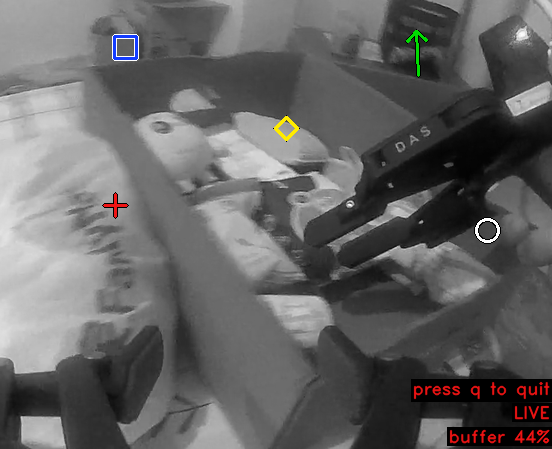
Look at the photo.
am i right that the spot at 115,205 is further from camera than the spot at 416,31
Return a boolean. false
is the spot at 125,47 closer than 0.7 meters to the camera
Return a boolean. false
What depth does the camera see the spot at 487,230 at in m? about 0.397 meters
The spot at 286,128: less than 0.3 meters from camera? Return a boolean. false
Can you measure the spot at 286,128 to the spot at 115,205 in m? about 0.311 meters
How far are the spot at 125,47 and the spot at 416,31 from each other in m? about 1.177 meters
